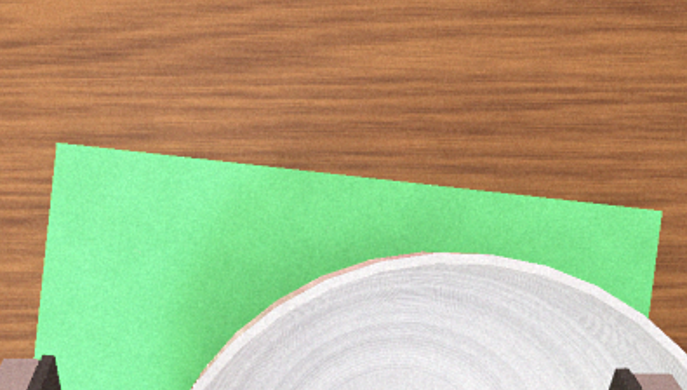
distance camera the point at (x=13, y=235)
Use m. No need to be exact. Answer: approx. 0.27 m
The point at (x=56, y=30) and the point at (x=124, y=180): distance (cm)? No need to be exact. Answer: approx. 7 cm
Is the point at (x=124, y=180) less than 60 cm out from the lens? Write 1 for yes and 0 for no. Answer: 1
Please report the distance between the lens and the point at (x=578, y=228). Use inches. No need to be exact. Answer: approx. 12 in
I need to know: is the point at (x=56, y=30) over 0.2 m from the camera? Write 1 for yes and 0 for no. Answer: 1
